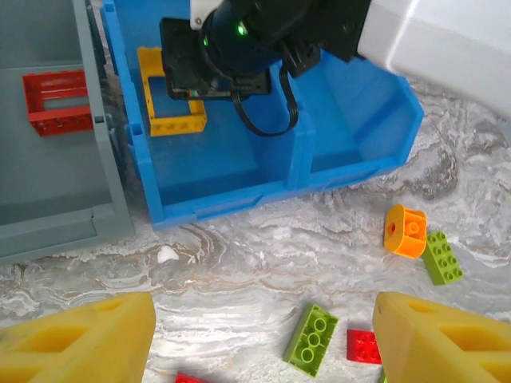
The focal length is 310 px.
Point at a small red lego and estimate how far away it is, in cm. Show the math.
Location: (364, 346)
Opposite edges: (364, 330), (364, 363)
Apparent span = 363 - 330 = 33 px
Real span ≈ 3.3 cm
Depth = focal length · real span / apparent span = 310 · 3.3 / 33 = 31.0 cm
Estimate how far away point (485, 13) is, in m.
0.113
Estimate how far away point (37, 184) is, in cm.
32.4
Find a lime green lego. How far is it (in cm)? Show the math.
Location: (311, 338)
Opposite edges: (294, 331), (327, 346)
Apparent span = √((327 - 294)² + (346 - 331)²) = 36 px
Real span ≈ 3.6 cm
Depth = focal length · real span / apparent span = 310 · 3.6 / 36 = 31.0 cm
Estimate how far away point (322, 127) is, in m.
0.442
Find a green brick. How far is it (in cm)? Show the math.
Location: (442, 258)
Opposite edges: (429, 234), (450, 283)
Apparent span = √((450 - 429)² + (283 - 234)²) = 53 px
Real span ≈ 6.3 cm
Depth = focal length · real span / apparent span = 310 · 6.3 / 53 = 36.8 cm
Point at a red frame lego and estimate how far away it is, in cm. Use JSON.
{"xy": [56, 102], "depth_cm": 35.9}
